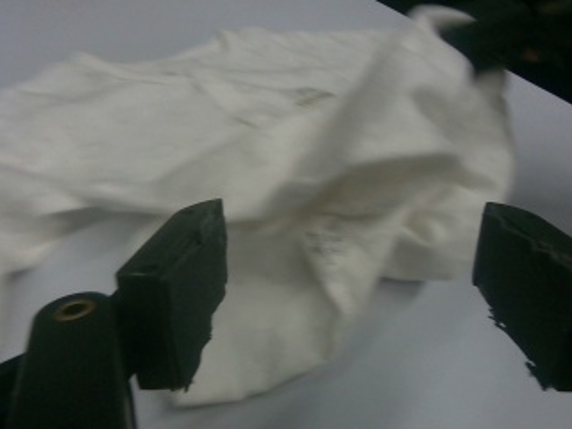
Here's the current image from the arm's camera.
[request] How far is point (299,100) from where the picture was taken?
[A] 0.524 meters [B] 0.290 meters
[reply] [B] 0.290 meters
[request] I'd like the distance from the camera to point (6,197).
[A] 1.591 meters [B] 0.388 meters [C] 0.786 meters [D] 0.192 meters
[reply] [D] 0.192 meters
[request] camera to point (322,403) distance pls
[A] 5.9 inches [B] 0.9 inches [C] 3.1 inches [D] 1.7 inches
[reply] [A] 5.9 inches
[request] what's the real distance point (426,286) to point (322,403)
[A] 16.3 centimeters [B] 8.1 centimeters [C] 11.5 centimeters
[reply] [B] 8.1 centimeters
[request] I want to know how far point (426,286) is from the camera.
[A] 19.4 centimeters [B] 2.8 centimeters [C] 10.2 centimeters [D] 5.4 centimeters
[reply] [A] 19.4 centimeters
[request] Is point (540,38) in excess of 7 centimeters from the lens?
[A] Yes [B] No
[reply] [A] Yes
